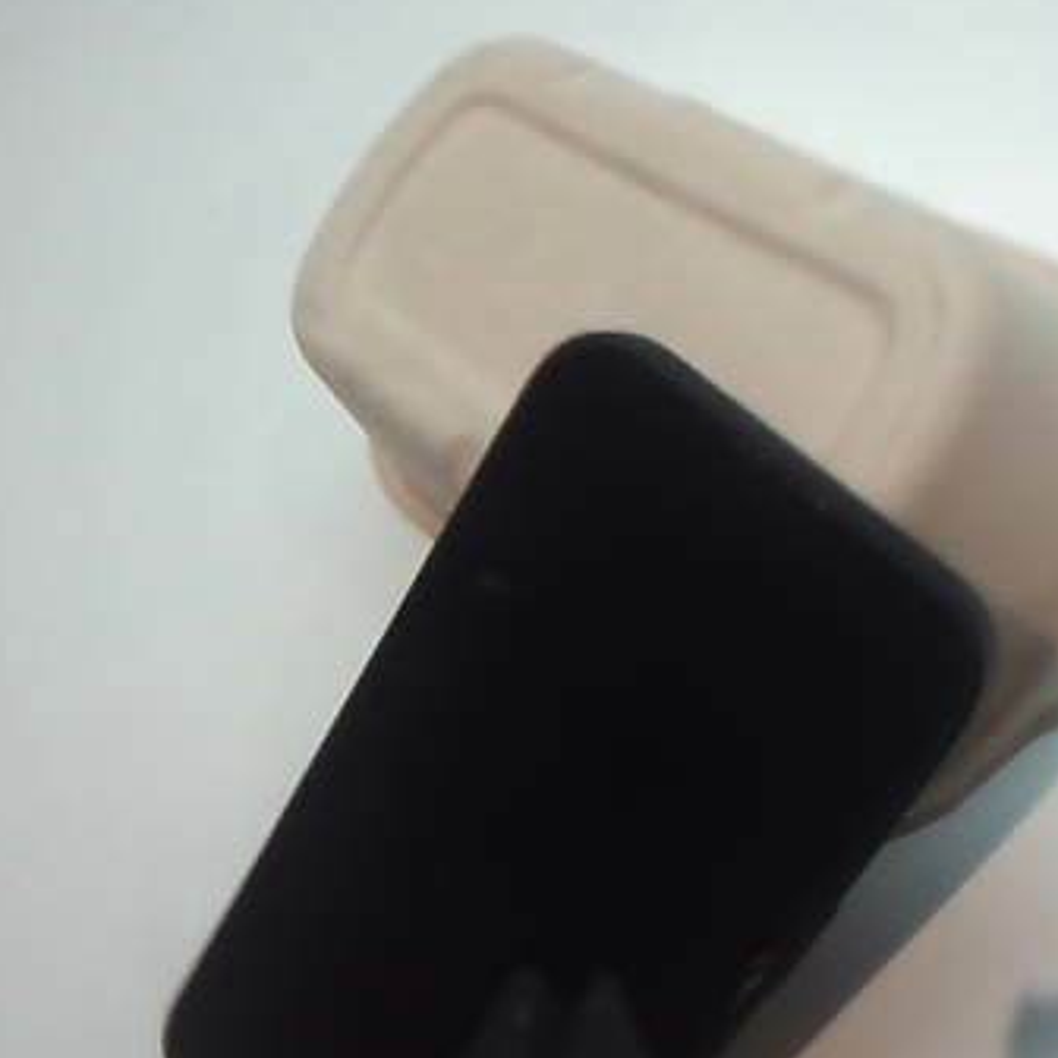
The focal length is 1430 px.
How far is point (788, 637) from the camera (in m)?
0.196
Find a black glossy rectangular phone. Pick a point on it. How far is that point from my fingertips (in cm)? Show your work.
Where the fingertips would meet: pixel (570, 1037), depth ~ 9.6 cm
Black glossy rectangular phone: pixel (669, 681), depth ~ 20.5 cm
Forward = object depth - fingertip depth = 20.5 - 9.6 = 10.9 cm
Right of the fingertips ~ 0.4 cm
Down from the fingertips ~ -0.8 cm
Straight-line distance = sqrt(forward**2 + right**2 + down**2) = sqrt(10.9**2 + 0.4**2 + (-0.8)**2) = 10.9 cm
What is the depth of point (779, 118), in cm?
30.9
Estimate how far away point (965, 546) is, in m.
0.211
